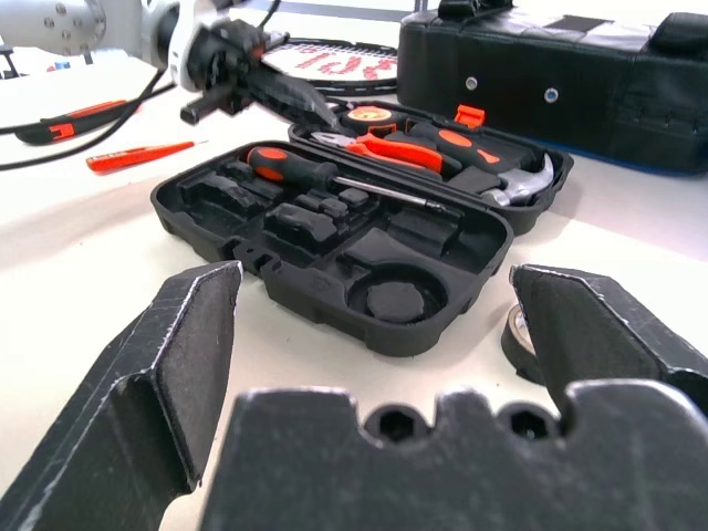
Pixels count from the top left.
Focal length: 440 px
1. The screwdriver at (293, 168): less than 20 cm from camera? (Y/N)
N
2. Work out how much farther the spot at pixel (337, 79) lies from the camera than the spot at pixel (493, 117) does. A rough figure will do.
16 cm
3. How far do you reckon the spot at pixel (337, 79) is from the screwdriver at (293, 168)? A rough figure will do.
36 cm
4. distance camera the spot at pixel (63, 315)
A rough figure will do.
26 cm
